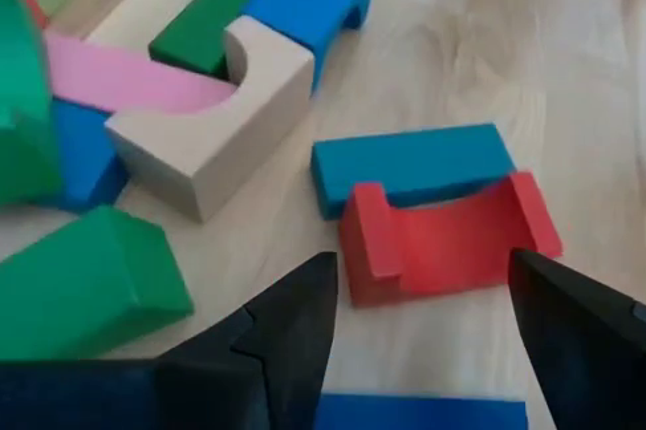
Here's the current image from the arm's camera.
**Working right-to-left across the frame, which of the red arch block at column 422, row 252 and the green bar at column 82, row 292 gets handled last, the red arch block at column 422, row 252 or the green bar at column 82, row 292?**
the green bar

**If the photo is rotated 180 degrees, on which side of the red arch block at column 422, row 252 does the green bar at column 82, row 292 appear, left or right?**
right

